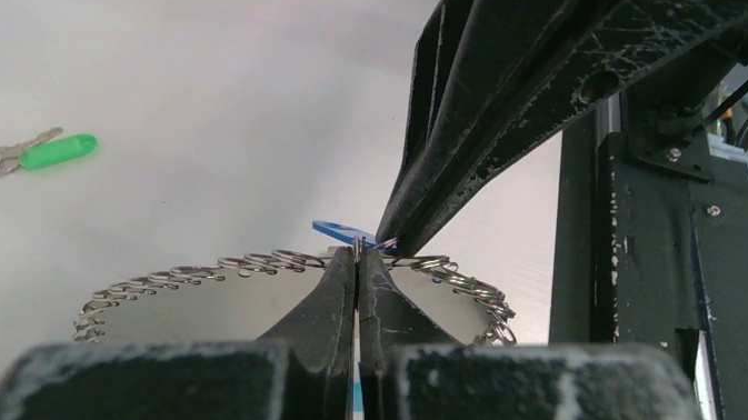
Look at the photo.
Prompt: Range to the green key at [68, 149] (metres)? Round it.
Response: 0.33 metres

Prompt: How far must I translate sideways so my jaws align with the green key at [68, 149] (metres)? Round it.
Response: left: 0.20 metres

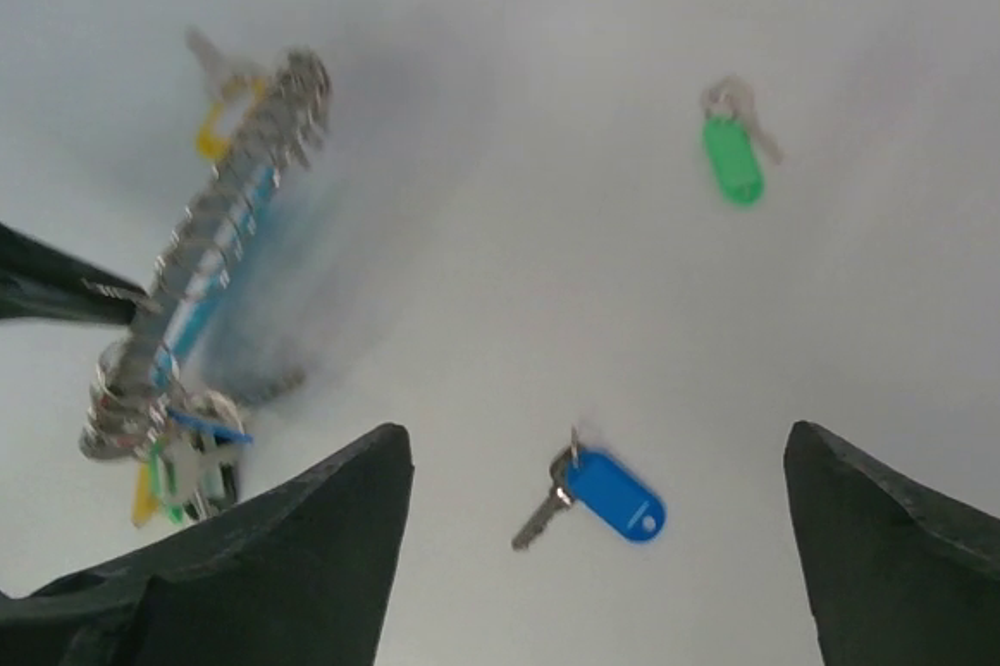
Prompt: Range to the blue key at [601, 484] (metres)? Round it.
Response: 0.32 metres

